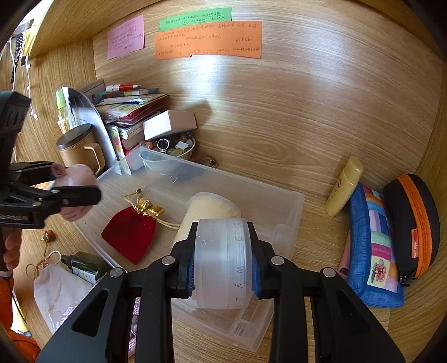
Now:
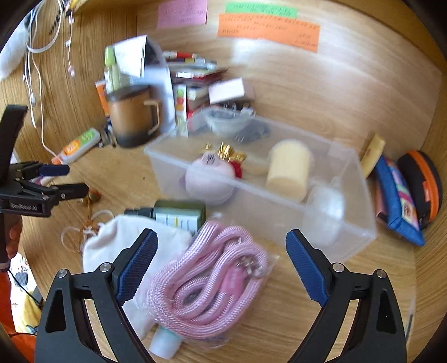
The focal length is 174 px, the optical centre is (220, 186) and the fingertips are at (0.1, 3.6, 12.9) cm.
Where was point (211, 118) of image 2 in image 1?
[144, 159]
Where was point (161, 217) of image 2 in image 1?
[75, 270]
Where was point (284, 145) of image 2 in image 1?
[198, 199]
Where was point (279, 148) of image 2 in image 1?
[193, 203]
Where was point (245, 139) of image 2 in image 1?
[180, 178]
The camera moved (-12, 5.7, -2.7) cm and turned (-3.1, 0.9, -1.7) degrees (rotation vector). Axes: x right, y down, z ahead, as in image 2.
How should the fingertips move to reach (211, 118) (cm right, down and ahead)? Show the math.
Match in image 1: (144, 159)
Lens distortion: too large to triangulate
Depth by eye: about 30.0 cm
Right of the camera: about -1.6 cm
Down from the camera: about -12.3 cm
Offset = (right, down, depth) - fingertips = (-1.6, -12.3, 30.0) - (0.1, 3.6, 12.9) = (-1.7, -15.9, 17.1) cm
Between the fingers? no
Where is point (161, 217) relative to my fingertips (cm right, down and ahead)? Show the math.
Match in image 1: (75, 270)
Lens distortion: too large to triangulate
Depth by eye: about 16.3 cm
Right of the camera: about -5.9 cm
Down from the camera: about 3.2 cm
Offset = (right, down, depth) - fingertips = (-5.9, 3.2, 16.3) - (0.1, 3.6, 12.9) = (-6.0, -0.4, 3.4) cm
Between the fingers? no
